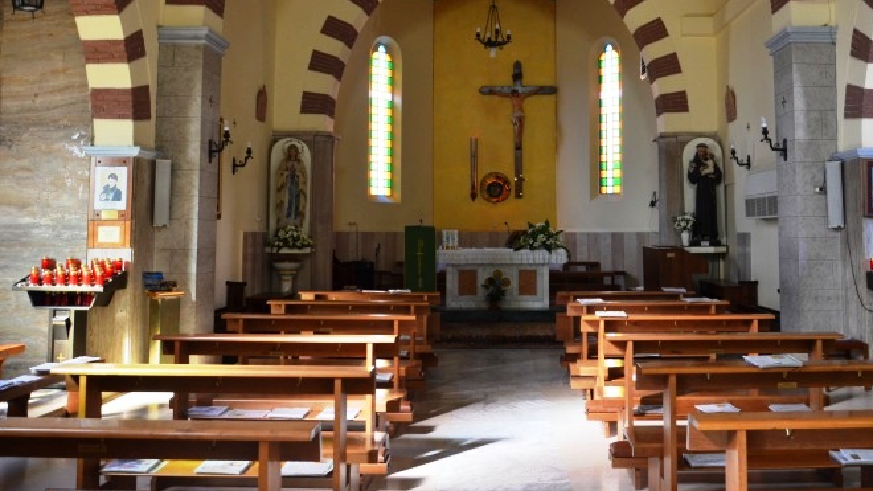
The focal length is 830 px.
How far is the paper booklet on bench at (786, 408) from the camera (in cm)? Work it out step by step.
Opposite edges: (768, 408), (809, 407)
Physical size ≈ 26.8 cm
Size in pixels = √((809 - 768)² + (408 - 407)²) = 41 px
Depth = focal length · physical size / size in pixels = 830 · 26.8 / 41 = 542.5 cm
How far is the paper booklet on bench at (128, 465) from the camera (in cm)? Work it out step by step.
Opposite edges: (103, 466), (159, 466)
Physical size ≈ 27.6 cm
Size in pixels = 159 - 103 = 56 px
Depth = focal length · physical size / size in pixels = 830 · 27.6 / 56 = 409.1 cm
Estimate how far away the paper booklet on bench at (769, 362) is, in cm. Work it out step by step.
Opposite edges: (744, 361), (803, 360)
Physical size ≈ 31.3 cm
Size in pixels = √((803 - 744)² + (361 - 360)²) = 59 px
Depth = focal length · physical size / size in pixels = 830 · 31.3 / 59 = 440.3 cm
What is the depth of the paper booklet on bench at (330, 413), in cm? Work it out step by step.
Opposite edges: (317, 414), (359, 414)
Physical size ≈ 27.3 cm
Size in pixels = 359 - 317 = 42 px
Depth = focal length · physical size / size in pixels = 830 · 27.3 / 42 = 539.5 cm
